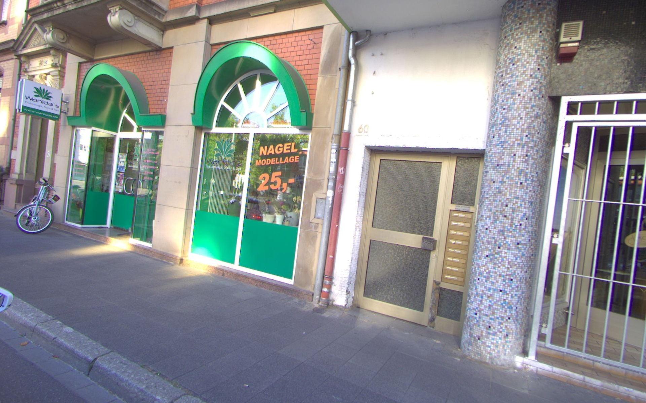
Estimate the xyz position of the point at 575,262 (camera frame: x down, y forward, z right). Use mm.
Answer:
(633, 4184, 3164)

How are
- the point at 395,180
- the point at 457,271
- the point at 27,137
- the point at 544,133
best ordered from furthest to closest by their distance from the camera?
1. the point at 27,137
2. the point at 395,180
3. the point at 457,271
4. the point at 544,133

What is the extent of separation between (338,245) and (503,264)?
209cm

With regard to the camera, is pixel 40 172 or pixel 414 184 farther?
pixel 40 172

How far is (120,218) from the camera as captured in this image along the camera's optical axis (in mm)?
8002

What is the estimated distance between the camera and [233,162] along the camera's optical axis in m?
5.62

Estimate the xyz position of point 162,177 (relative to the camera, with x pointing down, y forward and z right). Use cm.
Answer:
(-61, 625, -305)

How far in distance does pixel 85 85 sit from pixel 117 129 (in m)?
1.18

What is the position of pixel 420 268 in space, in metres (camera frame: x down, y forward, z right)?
(0.74, 4.42, 1.28)

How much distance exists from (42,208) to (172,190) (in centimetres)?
357

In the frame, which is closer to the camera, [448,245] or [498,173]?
[498,173]

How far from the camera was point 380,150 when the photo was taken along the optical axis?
4.68m

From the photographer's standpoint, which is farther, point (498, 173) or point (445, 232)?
point (445, 232)

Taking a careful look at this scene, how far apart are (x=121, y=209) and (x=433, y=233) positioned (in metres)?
7.22

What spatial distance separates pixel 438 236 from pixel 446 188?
61cm

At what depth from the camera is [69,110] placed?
7.97 meters

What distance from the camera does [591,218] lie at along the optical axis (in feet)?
13.6

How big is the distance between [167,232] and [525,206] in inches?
222

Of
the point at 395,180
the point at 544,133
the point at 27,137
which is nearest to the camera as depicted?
the point at 544,133

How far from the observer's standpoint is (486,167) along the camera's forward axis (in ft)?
13.3

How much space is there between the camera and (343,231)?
4.67m

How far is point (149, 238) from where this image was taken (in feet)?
23.0

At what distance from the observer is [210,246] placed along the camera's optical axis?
582 cm
